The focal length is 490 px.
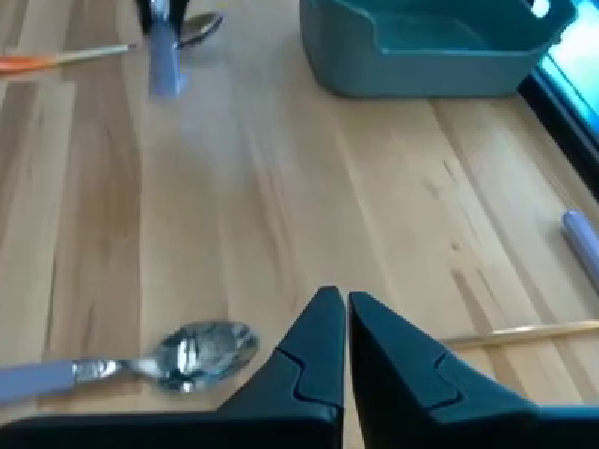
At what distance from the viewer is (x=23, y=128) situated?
12.31 inches

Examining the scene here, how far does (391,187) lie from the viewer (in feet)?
1.086

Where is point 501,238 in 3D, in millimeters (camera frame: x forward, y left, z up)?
(317, -133, -9)

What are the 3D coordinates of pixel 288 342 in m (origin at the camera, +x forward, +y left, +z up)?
(0.076, 0.002, -0.018)

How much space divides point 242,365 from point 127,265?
85 mm

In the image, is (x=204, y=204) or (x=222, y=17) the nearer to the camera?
(x=204, y=204)

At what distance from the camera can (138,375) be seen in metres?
0.229

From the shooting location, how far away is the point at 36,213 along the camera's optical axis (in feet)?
0.904

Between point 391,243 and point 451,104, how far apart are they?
16.3 cm

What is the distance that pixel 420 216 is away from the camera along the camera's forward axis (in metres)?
0.319

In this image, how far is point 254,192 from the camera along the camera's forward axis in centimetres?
31.0

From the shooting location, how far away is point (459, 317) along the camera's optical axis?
0.276 metres

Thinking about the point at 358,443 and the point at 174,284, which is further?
the point at 174,284

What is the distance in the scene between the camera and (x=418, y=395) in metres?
0.061

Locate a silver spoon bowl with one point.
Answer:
[201,24]

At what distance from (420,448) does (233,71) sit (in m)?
0.361

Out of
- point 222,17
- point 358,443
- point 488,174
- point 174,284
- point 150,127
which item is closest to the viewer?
point 358,443
